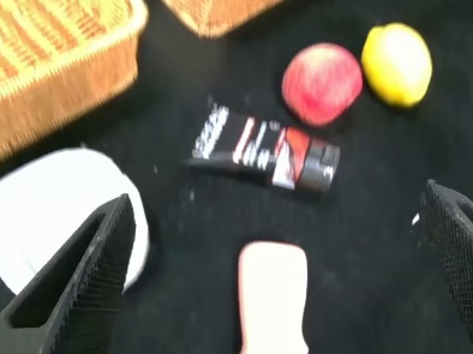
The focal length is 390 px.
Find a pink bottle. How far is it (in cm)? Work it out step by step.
Position in the image: (271, 313)
Opposite edges: (241, 325), (302, 324)
Span in pixels = sqrt((302 - 241)**2 + (325 - 324)**2) = 61 px
Physical span ~ 4.7 cm
Depth = focal length * physical span / span in pixels = 390 * 4.7 / 61 = 30.0 cm
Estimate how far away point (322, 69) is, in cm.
34.1
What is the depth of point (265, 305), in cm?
28.1
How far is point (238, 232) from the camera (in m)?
0.33
